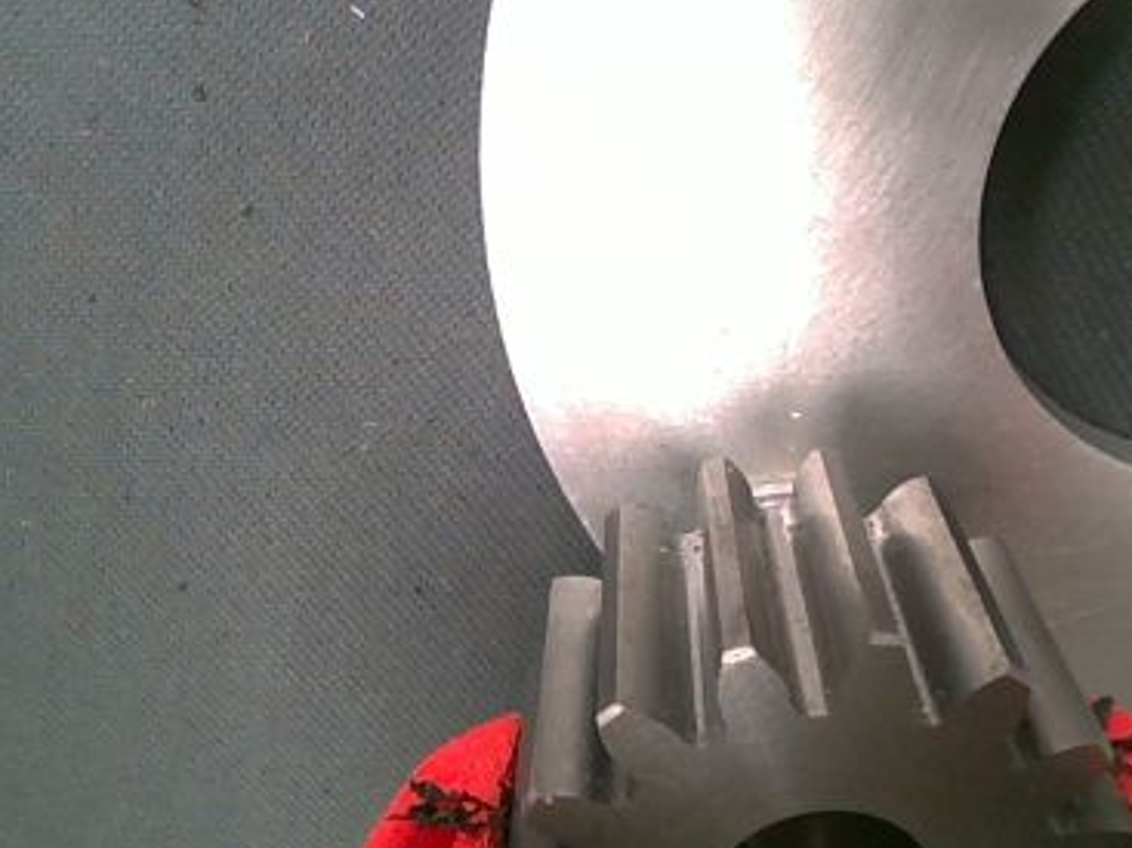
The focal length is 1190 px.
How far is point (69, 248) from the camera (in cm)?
11.5
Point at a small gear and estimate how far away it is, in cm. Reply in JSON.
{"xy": [797, 809], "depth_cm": 7.6}
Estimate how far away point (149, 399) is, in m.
0.122
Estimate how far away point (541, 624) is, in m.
0.131
